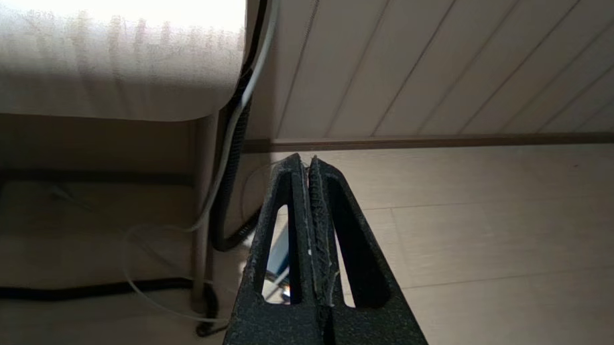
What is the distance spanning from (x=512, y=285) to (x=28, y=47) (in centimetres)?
109.6

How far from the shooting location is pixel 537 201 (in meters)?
1.133

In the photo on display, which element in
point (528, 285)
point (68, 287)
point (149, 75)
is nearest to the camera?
point (149, 75)

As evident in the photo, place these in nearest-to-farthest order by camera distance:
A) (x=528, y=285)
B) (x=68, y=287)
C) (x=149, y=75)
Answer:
(x=149, y=75) < (x=68, y=287) < (x=528, y=285)

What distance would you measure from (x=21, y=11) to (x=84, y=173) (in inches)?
30.54

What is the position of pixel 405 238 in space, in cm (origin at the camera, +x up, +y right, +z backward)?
(-15.2, 22.3, -101.5)

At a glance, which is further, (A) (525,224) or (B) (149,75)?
(A) (525,224)

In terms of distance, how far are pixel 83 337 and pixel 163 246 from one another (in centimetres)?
22.4

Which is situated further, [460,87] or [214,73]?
[460,87]

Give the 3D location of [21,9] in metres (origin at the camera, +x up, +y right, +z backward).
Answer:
(0.072, -0.125, -0.180)

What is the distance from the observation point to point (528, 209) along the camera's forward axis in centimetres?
111.7

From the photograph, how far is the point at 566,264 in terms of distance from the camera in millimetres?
1094

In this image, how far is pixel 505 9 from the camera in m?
0.786

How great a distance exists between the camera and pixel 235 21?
0.652ft

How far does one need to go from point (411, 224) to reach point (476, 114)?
298 millimetres

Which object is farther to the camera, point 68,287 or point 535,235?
point 535,235

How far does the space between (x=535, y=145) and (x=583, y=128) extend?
12.4 centimetres

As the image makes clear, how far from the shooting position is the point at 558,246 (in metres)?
1.105

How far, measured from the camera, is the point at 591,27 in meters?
0.854

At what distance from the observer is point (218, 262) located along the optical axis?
2.802 feet

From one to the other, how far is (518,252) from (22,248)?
1.099 metres

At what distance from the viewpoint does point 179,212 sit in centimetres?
90.7

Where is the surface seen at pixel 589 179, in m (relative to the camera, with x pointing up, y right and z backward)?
(-0.020, 0.730, -1.190)
